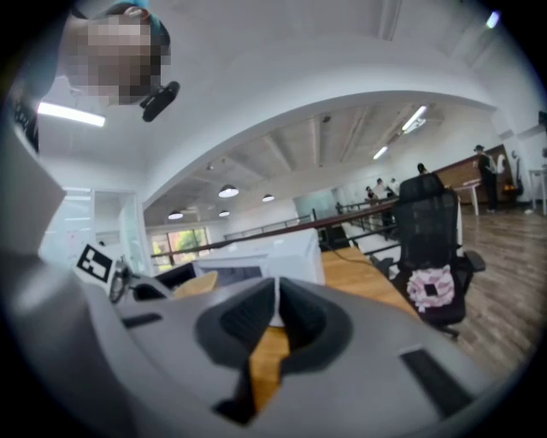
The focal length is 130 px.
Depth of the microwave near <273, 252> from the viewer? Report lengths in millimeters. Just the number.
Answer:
298
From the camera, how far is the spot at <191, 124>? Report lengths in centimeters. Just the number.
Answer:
158.4
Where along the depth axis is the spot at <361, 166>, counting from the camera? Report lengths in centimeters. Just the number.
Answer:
475.8
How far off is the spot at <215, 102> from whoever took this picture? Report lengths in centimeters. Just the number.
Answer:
143.7
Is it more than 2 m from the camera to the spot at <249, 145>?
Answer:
yes
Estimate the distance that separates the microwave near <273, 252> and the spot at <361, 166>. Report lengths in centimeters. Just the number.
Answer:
612.5
